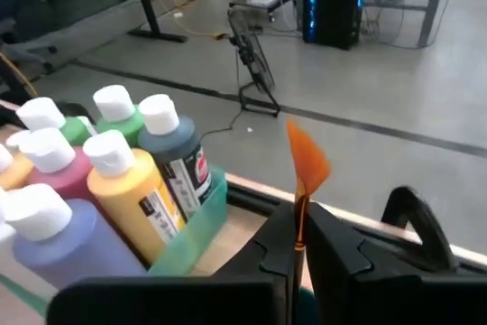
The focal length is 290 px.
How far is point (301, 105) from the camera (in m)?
1.976
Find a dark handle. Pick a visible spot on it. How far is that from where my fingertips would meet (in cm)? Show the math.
Where the fingertips would meet: at (303, 212), depth ≈ 10.9 cm
Dark handle: at (408, 208), depth ≈ 31.0 cm
Ahead = object depth - fingertip depth = 31.0 - 10.9 = 20.1 cm
Right of the fingertips ≈ 13.1 cm
Down from the fingertips ≈ 3.1 cm
Total distance = sqrt(ahead^2 + right^2 + down^2) = sqrt(20.1^2 + 13.1^2 + 3.1^2) = 24.2 cm
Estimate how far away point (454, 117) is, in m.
1.796
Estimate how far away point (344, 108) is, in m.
1.925
